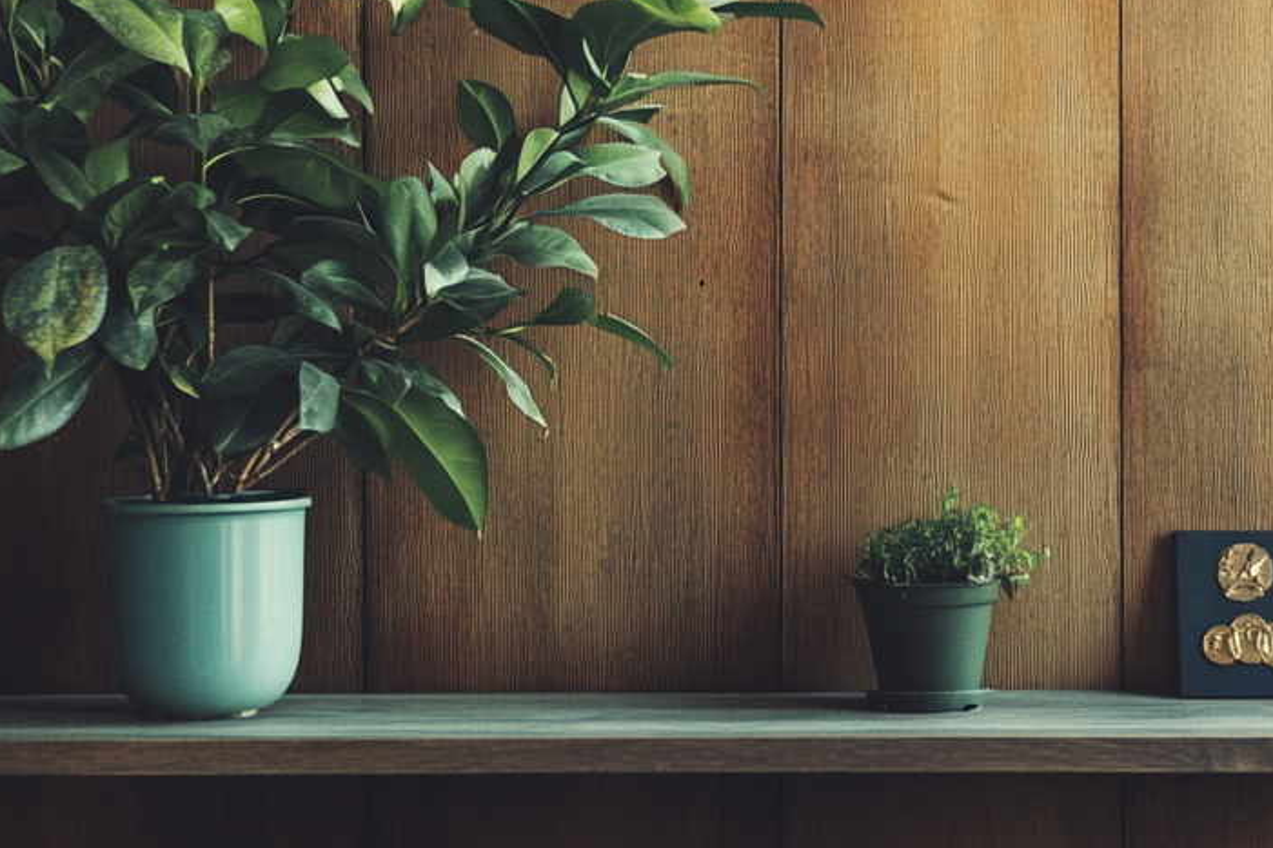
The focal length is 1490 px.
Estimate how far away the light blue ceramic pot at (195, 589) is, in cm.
135.0
